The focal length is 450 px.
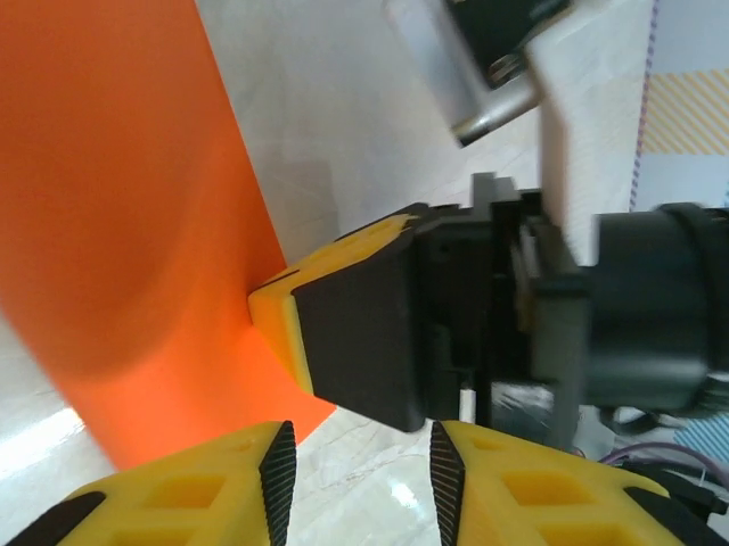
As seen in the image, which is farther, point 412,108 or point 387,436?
point 387,436

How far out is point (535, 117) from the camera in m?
0.289

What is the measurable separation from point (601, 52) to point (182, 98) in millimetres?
345

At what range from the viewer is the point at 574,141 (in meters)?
0.096

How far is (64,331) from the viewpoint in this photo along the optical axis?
0.121 metres

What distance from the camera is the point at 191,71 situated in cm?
12.9

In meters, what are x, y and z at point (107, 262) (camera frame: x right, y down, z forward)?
(-0.070, -0.003, 0.124)

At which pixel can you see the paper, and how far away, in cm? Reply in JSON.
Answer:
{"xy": [115, 228], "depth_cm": 12.4}

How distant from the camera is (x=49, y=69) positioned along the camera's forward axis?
10.6 centimetres

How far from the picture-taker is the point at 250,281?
0.160m

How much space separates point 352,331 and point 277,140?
0.244 feet

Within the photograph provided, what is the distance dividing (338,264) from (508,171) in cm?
18.9

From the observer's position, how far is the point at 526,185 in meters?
0.300

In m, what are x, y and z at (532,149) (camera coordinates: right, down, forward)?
(0.116, -0.083, 0.296)

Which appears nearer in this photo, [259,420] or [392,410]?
[392,410]

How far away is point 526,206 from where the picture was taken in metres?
0.132

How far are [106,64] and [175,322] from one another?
7.6cm
